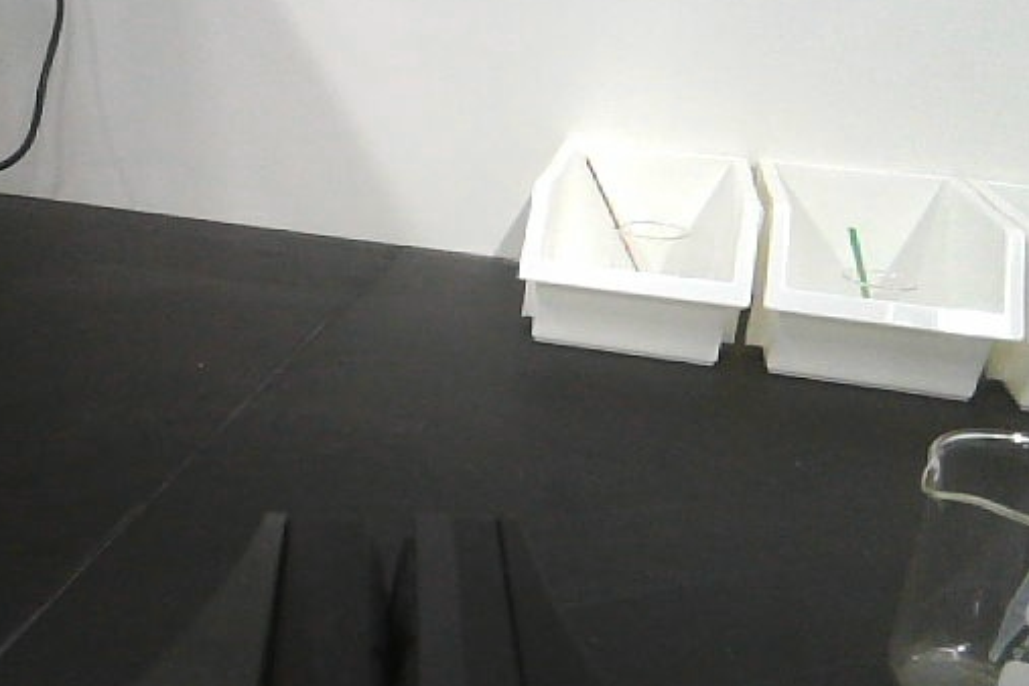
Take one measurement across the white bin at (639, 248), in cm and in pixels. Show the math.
Physical size ≈ 15.1 cm
Edges: (526, 232), (753, 265)
Apparent size = √((753 − 526)² + (265 − 232)²) = 229 px
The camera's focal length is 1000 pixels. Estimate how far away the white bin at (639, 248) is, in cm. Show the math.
Distance = focal length × physical size ÷ apparent size = 1000 × 15.1 ÷ 229 = 65.9 cm
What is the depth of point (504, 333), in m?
0.729
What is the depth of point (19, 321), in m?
0.714
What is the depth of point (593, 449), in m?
0.562
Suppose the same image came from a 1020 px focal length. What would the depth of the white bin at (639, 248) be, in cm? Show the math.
Distance = focal length × physical size ÷ apparent size = 1020 × 15.1 ÷ 229 = 67.3 cm
